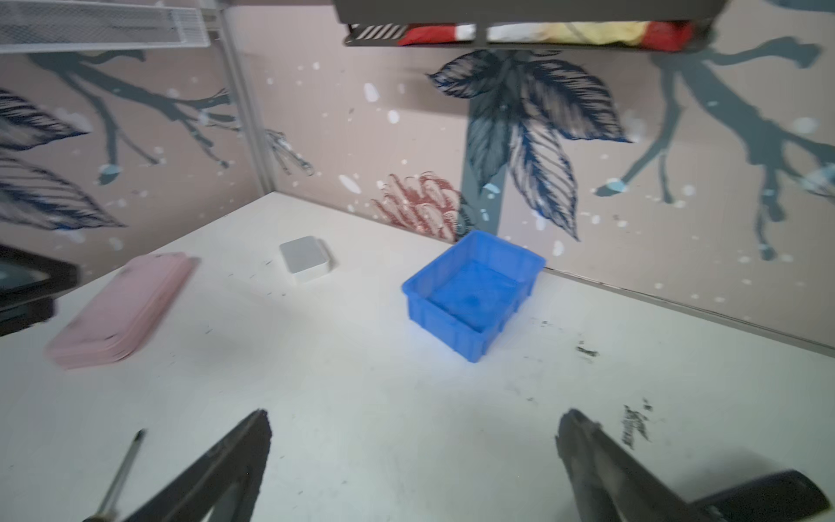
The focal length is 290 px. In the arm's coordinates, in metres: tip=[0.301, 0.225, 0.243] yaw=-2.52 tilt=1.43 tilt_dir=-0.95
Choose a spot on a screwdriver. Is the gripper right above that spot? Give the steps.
Screwdriver: at (117, 484)
Spot straight below the gripper: below the picture
Offset right in the picture ≈ -0.280 m
Offset up in the picture ≈ 0.065 m
Picture right, in the arm's axes = (cos(yaw), sin(yaw)) = (cos(-2.52), sin(-2.52)) = (-0.813, -0.582)
Picture up, in the arm's axes = (-sin(yaw), cos(yaw)) = (0.582, -0.813)
Move = offset right * picture right + offset up * picture up = -0.280 * (-0.813, -0.582) + 0.065 * (0.582, -0.813) = (0.265, 0.110) m
New position = tip + move = (0.301, 0.225) + (0.265, 0.110) = (0.566, 0.335) m
Distance to move = sqrt(0.265^2 + 0.110^2) = 0.287 m
Lined up (within 0.02 m)? 0.287 >= 0.02, so no
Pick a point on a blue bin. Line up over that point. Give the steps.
Blue bin: at (468, 290)
Spot straight below the gripper: below the picture
Offset right in the picture ≈ 0.090 m
Offset up in the picture ≈ 0.320 m
Picture right, in the arm's axes = (cos(yaw), sin(yaw)) = (cos(-2.52), sin(-2.52)) = (-0.813, -0.582)
Picture up, in the arm's axes = (-sin(yaw), cos(yaw)) = (0.582, -0.813)
Move = offset right * picture right + offset up * picture up = 0.090 * (-0.813, -0.582) + 0.320 * (0.582, -0.813) = (0.113, -0.313) m
New position = tip + move = (0.301, 0.225) + (0.113, -0.313) = (0.414, -0.088) m
Distance to move = sqrt(0.113^2 + (-0.313)^2) = 0.333 m
Already lined up (within 0.02 m)? 0.333 >= 0.02, so no
